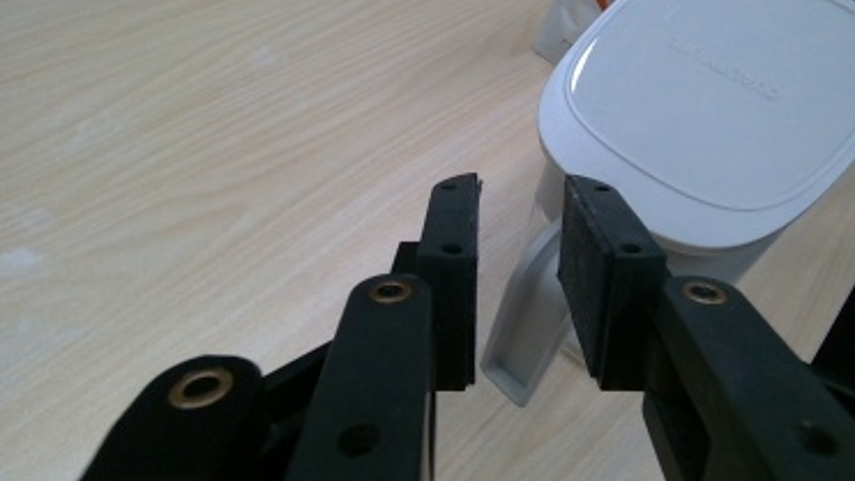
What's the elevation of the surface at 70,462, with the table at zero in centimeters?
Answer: Measured up from the table, the surface at 70,462 is at 0.0 cm.
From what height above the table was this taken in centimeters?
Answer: The lens's height over the table is 20.2 cm.
